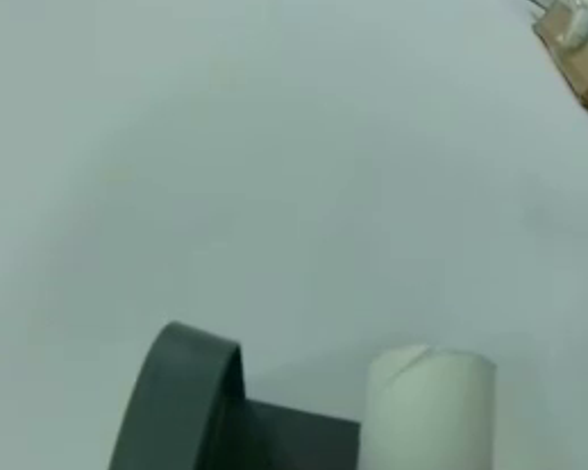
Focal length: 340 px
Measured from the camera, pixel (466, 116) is 367 millimetres away.
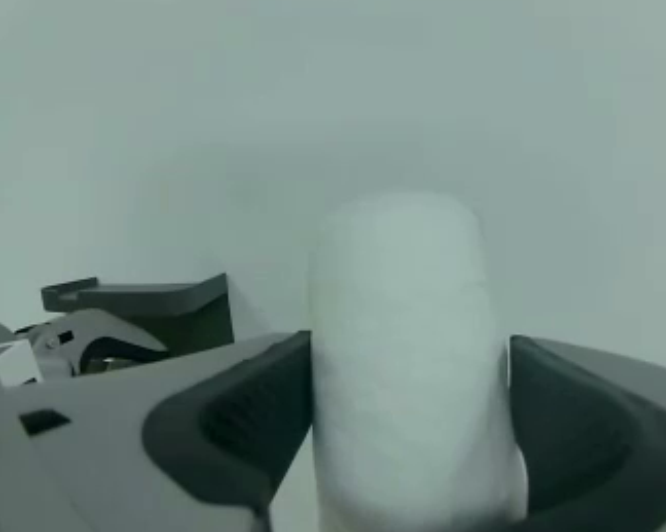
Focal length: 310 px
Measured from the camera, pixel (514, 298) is 326 millimetres away.
